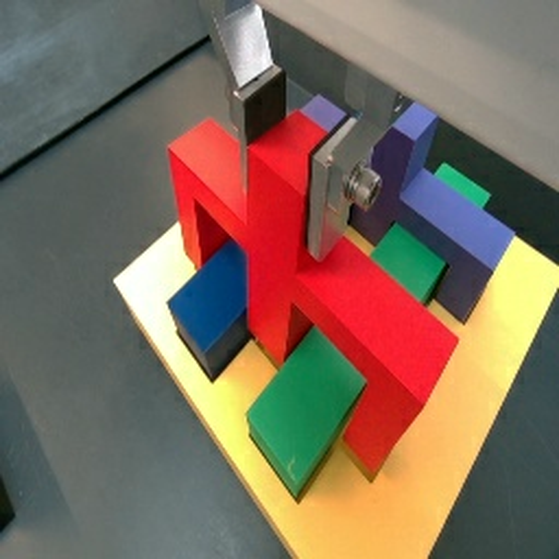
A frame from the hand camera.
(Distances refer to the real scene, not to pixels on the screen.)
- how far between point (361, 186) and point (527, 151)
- 5.1 cm
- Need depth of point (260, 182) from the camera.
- 13.5 cm
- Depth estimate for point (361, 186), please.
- 11.0 cm
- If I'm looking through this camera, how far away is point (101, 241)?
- 33.2 cm
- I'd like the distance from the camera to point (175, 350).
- 22.2 cm
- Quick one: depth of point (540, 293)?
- 23.2 cm
